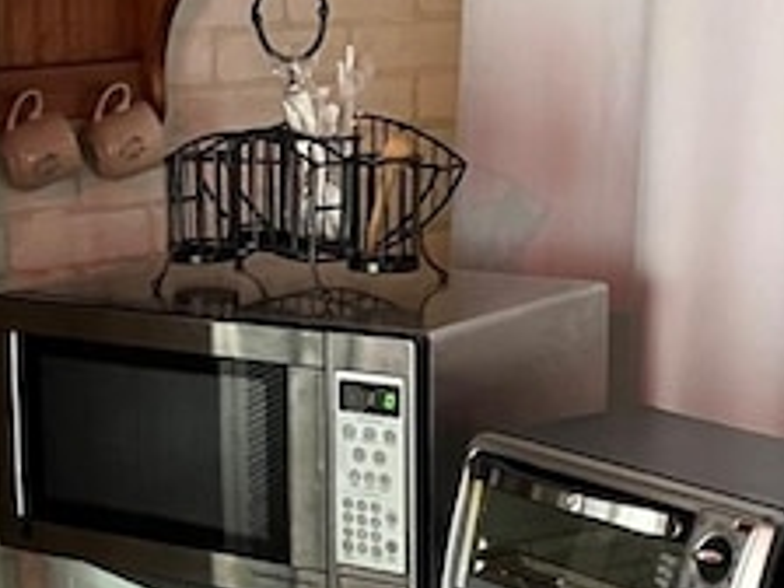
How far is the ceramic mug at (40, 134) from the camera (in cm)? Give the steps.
Edge pixels: (35, 88), (35, 191)
Real size ≈ 12.1 cm
Apparent size = 191 - 88 = 103 px
Focal length ≈ 2430 px
Depth = focal length × real size / apparent size = 2430 × 12.1 / 103 = 285.5 cm
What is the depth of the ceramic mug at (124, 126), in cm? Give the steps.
Edge pixels: (123, 82), (123, 180)
Real size ≈ 11.8 cm
Apparent size = 180 - 82 = 98 px
Depth = focal length × real size / apparent size = 2430 × 11.8 / 98 = 292.6 cm
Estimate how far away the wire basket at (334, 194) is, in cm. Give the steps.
Edge pixels: (164, 176), (465, 176)
Real size ≈ 33.3 cm
Apparent size = 465 - 164 = 301 px
Depth = focal length × real size / apparent size = 2430 × 33.3 / 301 = 268.8 cm
